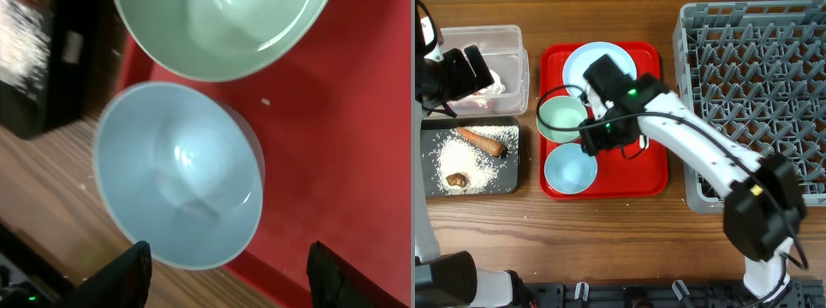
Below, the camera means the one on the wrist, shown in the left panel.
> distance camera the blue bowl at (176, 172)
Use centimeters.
22.7cm
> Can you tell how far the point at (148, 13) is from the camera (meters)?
0.167m
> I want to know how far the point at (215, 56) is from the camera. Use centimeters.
18.0cm
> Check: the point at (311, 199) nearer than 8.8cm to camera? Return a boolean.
false
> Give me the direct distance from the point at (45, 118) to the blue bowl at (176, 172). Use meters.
0.114m
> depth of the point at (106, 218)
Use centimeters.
28.7cm
